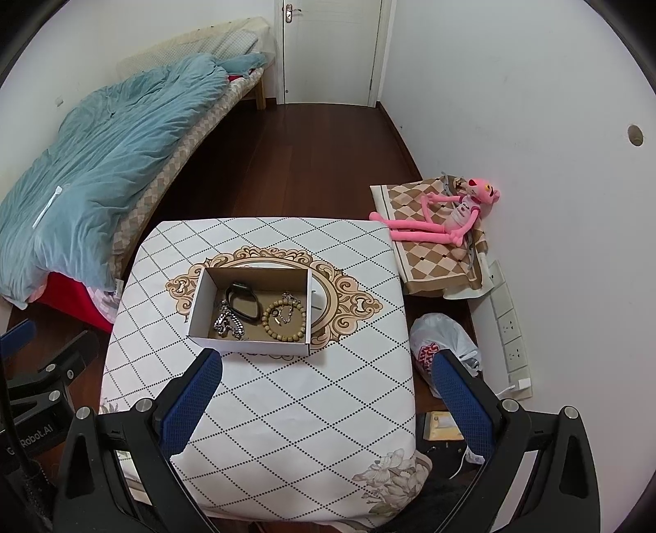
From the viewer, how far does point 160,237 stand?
0.493 meters

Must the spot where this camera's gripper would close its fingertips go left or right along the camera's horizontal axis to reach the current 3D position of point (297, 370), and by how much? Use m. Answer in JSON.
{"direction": "left", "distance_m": 0.044}

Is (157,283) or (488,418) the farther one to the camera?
(157,283)

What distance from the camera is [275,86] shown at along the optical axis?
176.7 centimetres

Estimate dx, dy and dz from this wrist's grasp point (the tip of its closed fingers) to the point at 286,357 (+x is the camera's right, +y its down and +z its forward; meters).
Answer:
(-0.063, 0.086, 0.248)

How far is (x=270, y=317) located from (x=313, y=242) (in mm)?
175

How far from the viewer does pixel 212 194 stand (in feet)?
3.973

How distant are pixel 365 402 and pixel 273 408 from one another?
0.138m

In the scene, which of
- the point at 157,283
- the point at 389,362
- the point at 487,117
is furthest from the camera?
the point at 487,117

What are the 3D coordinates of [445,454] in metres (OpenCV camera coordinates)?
(0.377, 0.555, 0.591)

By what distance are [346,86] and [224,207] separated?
166.1 cm

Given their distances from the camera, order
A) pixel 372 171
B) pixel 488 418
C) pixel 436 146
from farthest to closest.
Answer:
pixel 372 171, pixel 436 146, pixel 488 418

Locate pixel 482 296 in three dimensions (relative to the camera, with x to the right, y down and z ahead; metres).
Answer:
(0.537, 0.060, 0.748)

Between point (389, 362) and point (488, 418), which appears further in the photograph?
point (389, 362)

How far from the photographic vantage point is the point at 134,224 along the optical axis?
550mm

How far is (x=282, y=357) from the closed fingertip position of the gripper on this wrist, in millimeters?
272

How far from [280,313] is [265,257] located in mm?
122

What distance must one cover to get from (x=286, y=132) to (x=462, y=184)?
1.329m

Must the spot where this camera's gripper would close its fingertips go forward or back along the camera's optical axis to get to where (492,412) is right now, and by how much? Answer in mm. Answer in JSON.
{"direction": "back", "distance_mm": 67}

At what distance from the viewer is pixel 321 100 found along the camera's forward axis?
6.325ft

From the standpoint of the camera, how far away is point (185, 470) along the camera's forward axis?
0.858 ft

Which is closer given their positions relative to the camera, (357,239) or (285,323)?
(285,323)

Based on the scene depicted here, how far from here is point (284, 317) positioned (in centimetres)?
41.1

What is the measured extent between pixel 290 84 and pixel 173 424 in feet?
8.137

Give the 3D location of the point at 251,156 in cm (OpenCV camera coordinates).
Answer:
(-46.8, -76.5, 141.0)

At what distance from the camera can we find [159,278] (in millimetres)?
437

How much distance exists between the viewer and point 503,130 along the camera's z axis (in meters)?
0.541
